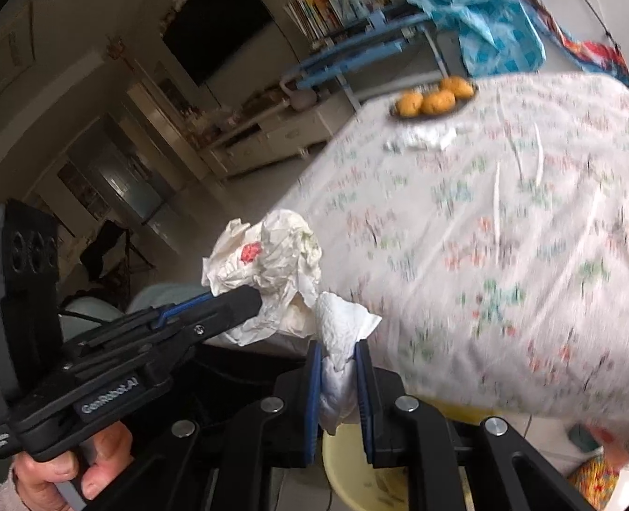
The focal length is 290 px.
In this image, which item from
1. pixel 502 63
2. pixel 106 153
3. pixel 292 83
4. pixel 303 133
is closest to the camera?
pixel 502 63

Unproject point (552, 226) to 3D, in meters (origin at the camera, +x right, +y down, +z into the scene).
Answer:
(0.165, -0.025, 0.150)

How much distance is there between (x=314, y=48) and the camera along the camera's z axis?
50.62 inches

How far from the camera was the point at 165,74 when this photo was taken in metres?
2.444

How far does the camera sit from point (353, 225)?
0.905 ft

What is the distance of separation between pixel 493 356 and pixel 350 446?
0.978 ft

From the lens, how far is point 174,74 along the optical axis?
7.695 feet

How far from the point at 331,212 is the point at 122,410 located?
0.275 m

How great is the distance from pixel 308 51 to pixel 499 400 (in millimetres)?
2034

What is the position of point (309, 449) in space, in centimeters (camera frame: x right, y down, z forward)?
(-0.2, 5.0, 6.2)

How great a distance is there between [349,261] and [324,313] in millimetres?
120

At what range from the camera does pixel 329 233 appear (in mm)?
287

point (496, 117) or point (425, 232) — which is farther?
point (496, 117)

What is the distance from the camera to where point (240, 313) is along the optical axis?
14.5 cm

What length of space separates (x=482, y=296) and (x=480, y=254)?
3.7 centimetres

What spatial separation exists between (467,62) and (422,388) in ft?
3.837

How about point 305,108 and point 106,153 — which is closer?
point 305,108

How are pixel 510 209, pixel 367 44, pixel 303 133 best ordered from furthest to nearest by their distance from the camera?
pixel 303 133
pixel 367 44
pixel 510 209

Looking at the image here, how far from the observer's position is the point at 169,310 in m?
0.151

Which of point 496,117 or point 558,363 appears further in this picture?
point 496,117

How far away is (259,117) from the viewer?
1830mm

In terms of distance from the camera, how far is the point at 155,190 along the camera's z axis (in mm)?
4155

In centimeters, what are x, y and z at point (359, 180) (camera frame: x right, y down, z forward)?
(5.3, -9.2, 33.8)
